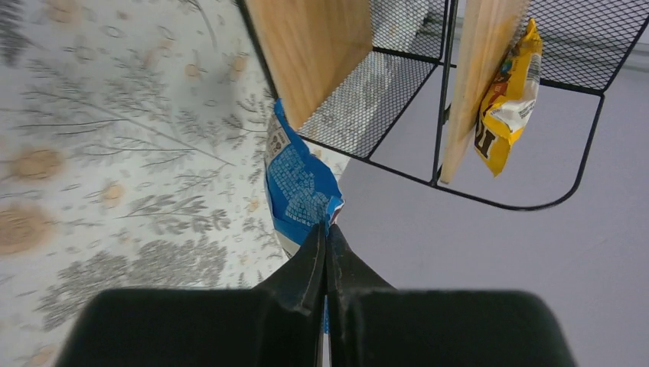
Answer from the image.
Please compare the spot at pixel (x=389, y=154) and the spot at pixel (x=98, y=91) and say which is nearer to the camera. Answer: the spot at pixel (x=98, y=91)
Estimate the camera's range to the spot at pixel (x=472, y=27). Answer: about 166 millimetres
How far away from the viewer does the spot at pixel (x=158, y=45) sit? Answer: about 203 millimetres
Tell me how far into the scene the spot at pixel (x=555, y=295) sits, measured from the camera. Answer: about 418 millimetres
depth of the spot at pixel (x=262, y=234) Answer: about 377 millimetres
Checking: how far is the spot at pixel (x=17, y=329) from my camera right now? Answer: about 199 millimetres
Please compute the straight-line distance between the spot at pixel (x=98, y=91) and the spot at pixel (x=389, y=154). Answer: about 431 millimetres
